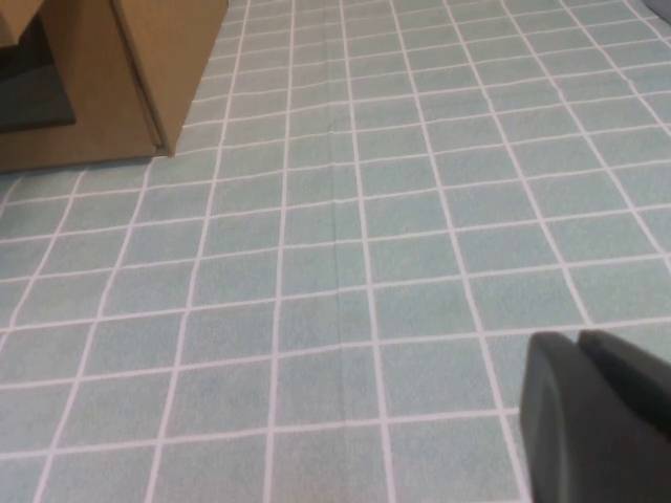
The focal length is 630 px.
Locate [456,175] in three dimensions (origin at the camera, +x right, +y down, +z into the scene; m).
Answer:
(0.082, -0.056, 0.397)

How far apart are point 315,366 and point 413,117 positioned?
0.234m

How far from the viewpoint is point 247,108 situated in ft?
1.641

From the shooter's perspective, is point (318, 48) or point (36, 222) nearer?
point (36, 222)

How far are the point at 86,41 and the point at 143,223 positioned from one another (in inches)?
4.69

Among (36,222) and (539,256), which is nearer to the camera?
(539,256)

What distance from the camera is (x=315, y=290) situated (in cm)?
33.5

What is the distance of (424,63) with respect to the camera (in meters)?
0.521

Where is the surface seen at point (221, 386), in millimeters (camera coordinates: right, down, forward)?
(-49, 56, 295)

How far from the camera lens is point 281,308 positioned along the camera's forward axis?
0.329 meters

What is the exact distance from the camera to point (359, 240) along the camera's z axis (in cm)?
36.2

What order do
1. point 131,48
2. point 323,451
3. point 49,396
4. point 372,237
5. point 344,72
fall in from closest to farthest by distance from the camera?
point 323,451 < point 49,396 < point 372,237 < point 131,48 < point 344,72

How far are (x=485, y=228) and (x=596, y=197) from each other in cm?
6.8

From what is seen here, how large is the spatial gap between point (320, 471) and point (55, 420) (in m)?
0.128

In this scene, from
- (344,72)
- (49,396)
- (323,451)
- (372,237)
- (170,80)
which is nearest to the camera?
(323,451)

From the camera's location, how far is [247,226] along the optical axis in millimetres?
385

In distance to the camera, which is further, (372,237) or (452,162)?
(452,162)

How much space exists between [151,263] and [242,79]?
235mm

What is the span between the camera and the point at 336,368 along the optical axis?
11.60 inches

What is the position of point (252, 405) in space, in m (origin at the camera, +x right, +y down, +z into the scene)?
(-0.033, 0.063, 0.285)

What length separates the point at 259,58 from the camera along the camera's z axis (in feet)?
1.870

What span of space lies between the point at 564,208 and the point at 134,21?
286 mm

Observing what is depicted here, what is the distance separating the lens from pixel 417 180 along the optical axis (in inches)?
15.69
